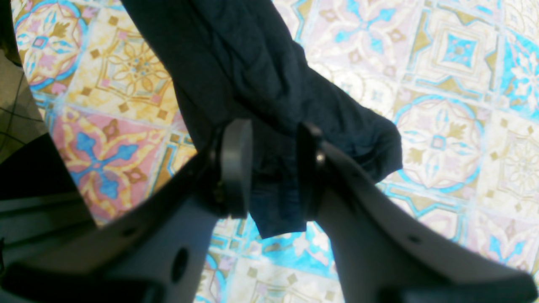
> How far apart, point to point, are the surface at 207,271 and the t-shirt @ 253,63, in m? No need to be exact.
0.18 metres
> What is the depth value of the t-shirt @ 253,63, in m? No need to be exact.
0.19 metres
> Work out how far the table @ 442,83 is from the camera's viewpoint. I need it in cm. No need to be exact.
21 centimetres
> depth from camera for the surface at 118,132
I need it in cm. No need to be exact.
19 centimetres
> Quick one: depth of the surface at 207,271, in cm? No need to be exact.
19 centimetres
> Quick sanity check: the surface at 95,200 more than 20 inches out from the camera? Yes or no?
no
